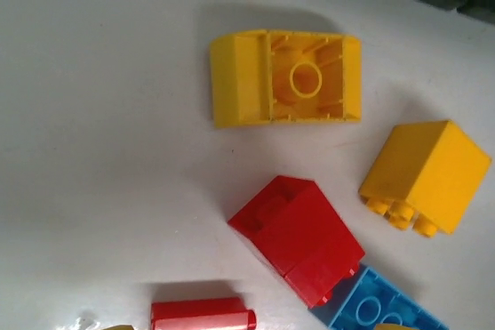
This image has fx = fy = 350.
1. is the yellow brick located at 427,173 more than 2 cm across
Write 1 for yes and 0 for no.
1
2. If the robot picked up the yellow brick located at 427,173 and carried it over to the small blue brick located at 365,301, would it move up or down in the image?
Down.
